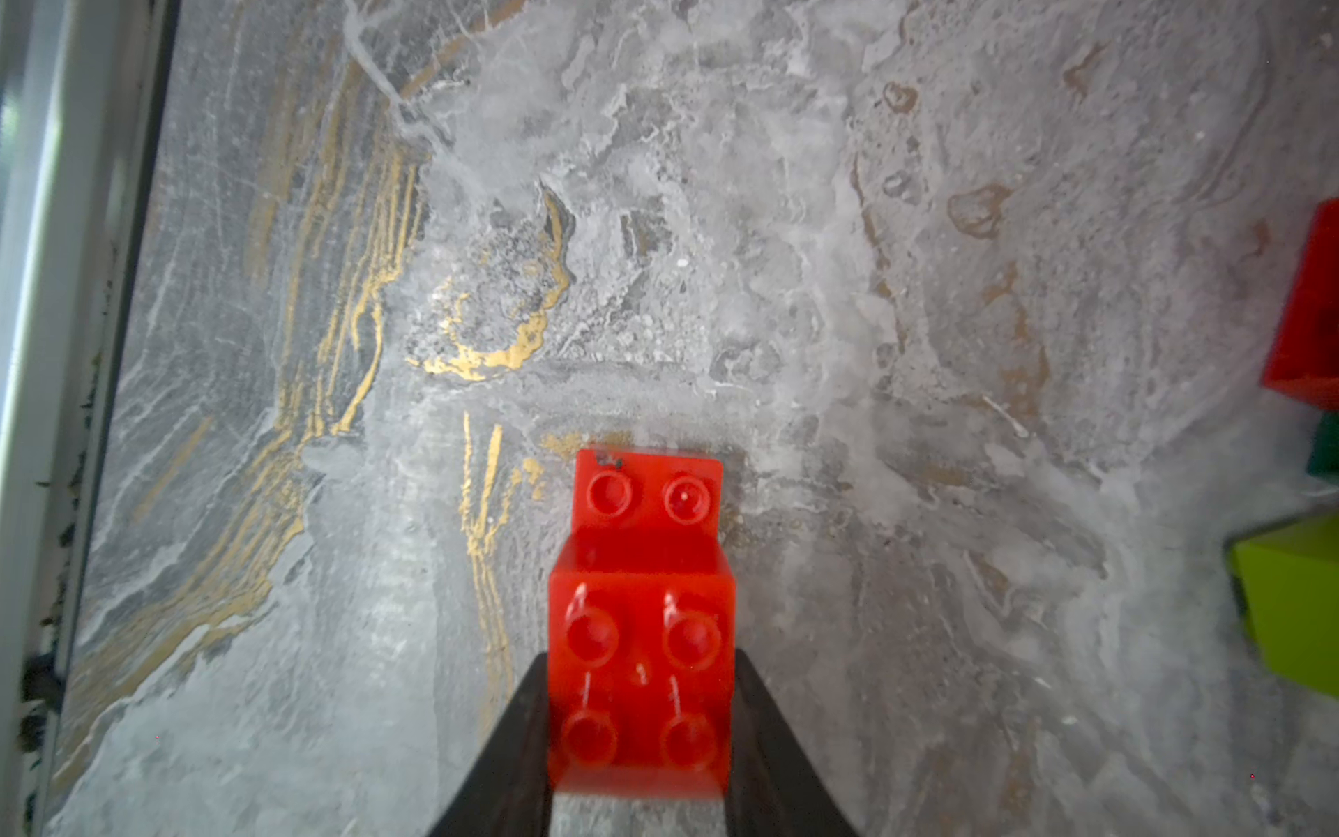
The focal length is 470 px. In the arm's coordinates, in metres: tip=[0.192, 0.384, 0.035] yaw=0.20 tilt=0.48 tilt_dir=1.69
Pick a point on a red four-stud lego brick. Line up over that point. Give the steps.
Red four-stud lego brick: at (639, 582)
Going straight down, the gripper lands at: (646, 679)
Error right in the image ≈ -0.002 m
Error up in the image ≈ 0.023 m
Image right, in the arm's axes = (cos(yaw), sin(yaw)) = (cos(0.20), sin(0.20)) = (0.980, 0.199)
Image up, in the arm's axes = (-sin(yaw), cos(yaw)) = (-0.199, 0.980)
Move = error right * image right + error up * image up = -0.002 * (0.980, 0.199) + 0.023 * (-0.199, 0.980) = (-0.007, 0.022) m
New position = tip + move = (0.192, 0.384) + (-0.007, 0.022) = (0.185, 0.406) m
Length of the move = sqrt((-0.007)^2 + 0.022^2) = 0.023 m
Already lined up (within 0.02 m)? 0.023 >= 0.02, so no
